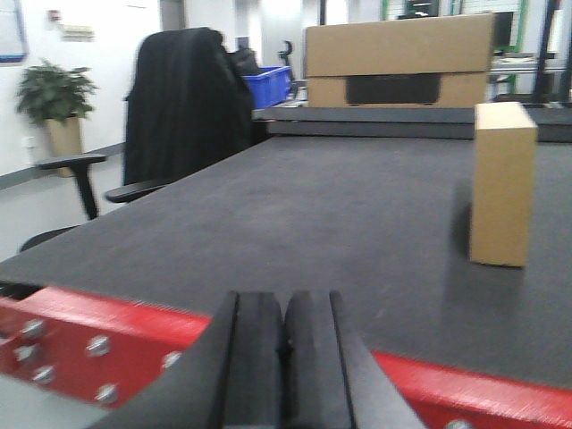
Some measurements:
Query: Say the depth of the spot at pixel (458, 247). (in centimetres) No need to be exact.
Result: I'd say 53 centimetres.
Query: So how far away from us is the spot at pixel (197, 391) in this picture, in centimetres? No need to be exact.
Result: Looks like 8 centimetres.
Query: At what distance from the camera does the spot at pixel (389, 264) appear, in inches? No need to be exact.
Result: About 20 inches.
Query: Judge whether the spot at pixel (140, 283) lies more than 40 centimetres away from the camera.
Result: Yes.
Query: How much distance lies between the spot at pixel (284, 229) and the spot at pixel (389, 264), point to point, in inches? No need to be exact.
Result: Close to 7 inches.
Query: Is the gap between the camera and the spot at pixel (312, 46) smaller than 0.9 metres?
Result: No.
